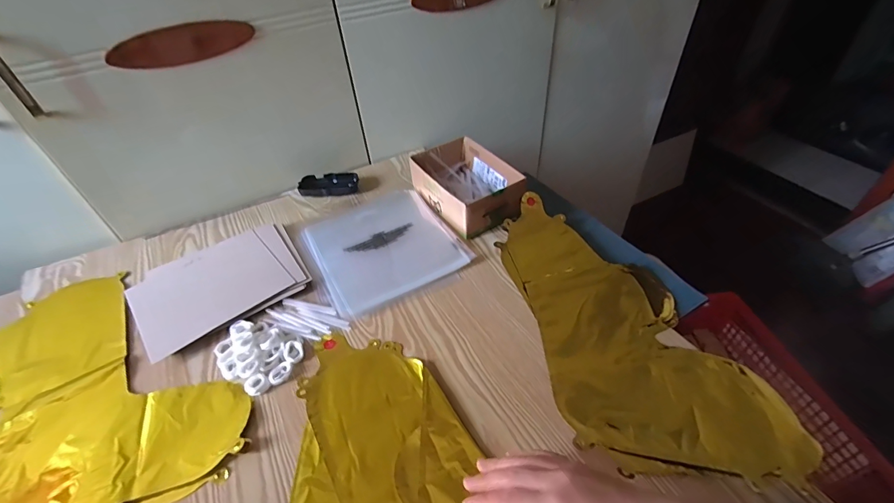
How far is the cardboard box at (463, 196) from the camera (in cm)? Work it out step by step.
Edges: (422, 151), (501, 223)
True size ≈ 18.3 cm
Size in pixels = √((501 − 422)² + (223 − 151)²) = 107 px
Focal length ≈ 390 px
Distance from the camera = focal length × true size ÷ size in pixels = 390 × 18.3 ÷ 107 = 66.7 cm
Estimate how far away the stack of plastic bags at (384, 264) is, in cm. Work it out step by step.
Edges: (332, 304), (465, 244)
True size ≈ 23.1 cm
Size in pixels = √((465 − 332)² + (304 − 244)²) = 146 px
Distance from the camera = focal length × true size ÷ size in pixels = 390 × 23.1 ÷ 146 = 61.7 cm
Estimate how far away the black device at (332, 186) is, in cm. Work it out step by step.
Edges: (297, 186), (358, 184)
True size ≈ 11.6 cm
Size in pixels = √((358 − 297)² + (186 − 184)²) = 61 px
Distance from the camera = focal length × true size ÷ size in pixels = 390 × 11.6 ÷ 61 = 74.2 cm
